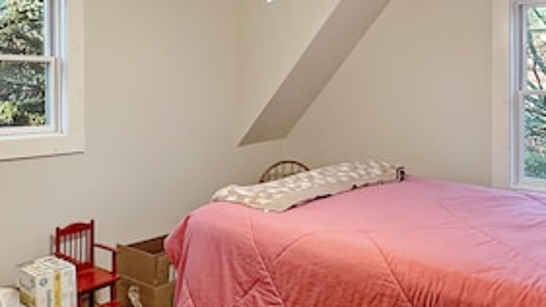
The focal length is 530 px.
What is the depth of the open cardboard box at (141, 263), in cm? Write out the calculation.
Opposite edges: (116, 262), (171, 263)
Real size ≈ 33.9 cm
Apparent size = √((171 − 116)² + (263 − 262)²) = 55 px
Depth = focal length × real size ÷ apparent size = 530 × 33.9 ÷ 55 = 326.7 cm
